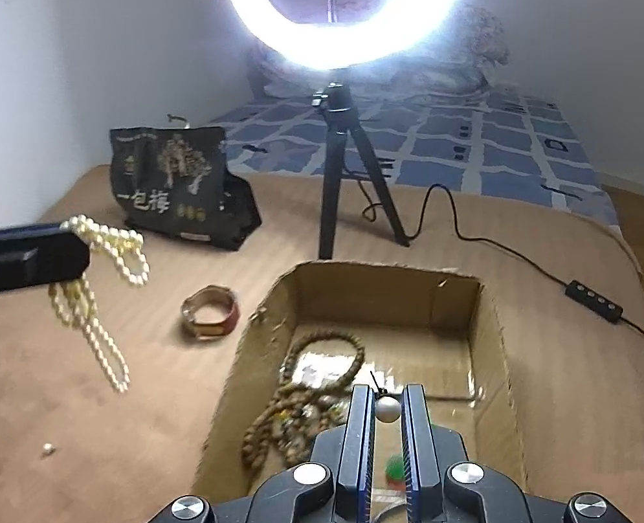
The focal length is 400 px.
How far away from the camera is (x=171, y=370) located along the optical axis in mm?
328

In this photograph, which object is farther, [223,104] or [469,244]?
[223,104]

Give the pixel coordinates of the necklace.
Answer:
[77,303]

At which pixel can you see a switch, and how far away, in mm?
[593,301], 342 mm

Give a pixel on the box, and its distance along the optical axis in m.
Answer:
(490, 343), 0.263 m

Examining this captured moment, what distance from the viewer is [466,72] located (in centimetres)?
95.5

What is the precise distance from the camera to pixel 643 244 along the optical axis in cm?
100.2

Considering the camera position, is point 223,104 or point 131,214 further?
point 223,104

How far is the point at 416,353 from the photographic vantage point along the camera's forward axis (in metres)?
0.32

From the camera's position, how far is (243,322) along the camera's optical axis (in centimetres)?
37.4

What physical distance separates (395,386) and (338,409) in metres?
0.05

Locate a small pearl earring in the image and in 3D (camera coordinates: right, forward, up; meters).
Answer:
(388,408), at (0.019, 0.112, -0.044)

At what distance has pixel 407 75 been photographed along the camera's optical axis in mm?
1025

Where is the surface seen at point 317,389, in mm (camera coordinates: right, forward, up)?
(-5, 285, -94)

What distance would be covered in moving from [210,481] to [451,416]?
0.17m

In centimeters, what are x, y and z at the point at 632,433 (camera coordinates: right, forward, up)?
(24.6, 22.5, -13.7)

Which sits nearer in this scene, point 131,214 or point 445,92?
point 131,214

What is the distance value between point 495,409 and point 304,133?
0.74 metres

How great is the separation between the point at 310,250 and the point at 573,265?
1.039 feet

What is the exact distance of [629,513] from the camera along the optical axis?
173 millimetres

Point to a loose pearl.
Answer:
[48,450]

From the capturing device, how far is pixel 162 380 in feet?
1.05
